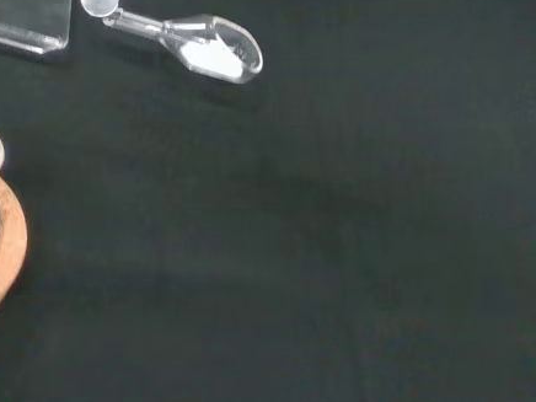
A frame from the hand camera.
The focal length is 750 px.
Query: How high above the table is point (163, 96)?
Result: 0.0 cm
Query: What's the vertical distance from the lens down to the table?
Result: 32.9 cm
